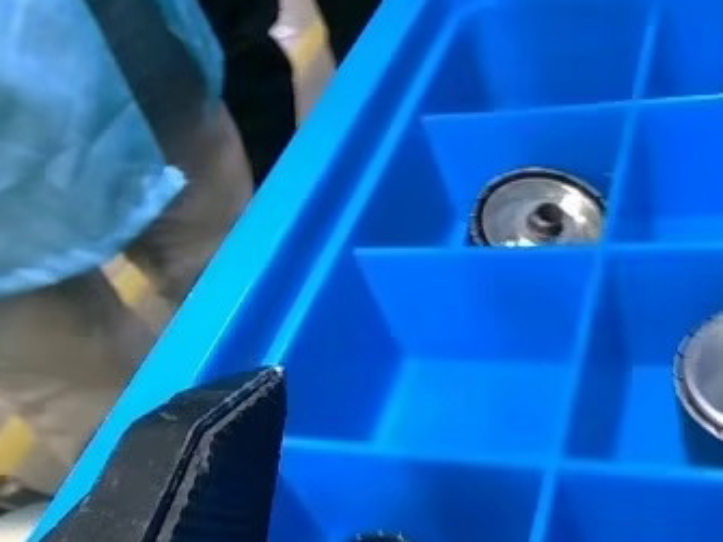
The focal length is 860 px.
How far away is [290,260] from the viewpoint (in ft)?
0.56

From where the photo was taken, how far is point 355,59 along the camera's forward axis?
21.2 cm

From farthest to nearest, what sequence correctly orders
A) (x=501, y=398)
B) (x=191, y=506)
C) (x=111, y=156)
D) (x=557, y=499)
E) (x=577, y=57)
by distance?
1. (x=111, y=156)
2. (x=577, y=57)
3. (x=501, y=398)
4. (x=557, y=499)
5. (x=191, y=506)

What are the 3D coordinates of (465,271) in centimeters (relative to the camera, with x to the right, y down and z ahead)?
(2.1, 0.0, 17.1)

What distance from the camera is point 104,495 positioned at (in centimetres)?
7.2

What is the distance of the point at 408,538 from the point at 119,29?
67.1cm

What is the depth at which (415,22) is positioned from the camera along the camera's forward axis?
0.22 metres

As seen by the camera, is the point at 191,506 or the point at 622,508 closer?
the point at 191,506

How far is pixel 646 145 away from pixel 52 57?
547mm

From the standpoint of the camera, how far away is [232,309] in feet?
0.51

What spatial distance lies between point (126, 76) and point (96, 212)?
123mm

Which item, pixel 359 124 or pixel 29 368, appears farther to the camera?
pixel 29 368

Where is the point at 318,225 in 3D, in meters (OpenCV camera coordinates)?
(-0.009, -0.009, 0.179)

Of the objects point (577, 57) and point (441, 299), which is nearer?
point (441, 299)

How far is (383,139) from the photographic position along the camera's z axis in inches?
7.97

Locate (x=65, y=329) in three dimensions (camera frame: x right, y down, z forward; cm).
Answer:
(-27.8, 5.6, 82.8)

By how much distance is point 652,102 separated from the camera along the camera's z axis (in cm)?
18.4

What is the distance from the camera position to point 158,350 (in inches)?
6.07

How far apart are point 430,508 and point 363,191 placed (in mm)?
76

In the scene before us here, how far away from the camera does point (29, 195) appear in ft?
2.22

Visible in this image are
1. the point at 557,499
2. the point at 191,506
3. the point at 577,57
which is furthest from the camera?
the point at 577,57

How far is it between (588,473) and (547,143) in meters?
0.09

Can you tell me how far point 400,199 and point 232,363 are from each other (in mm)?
66
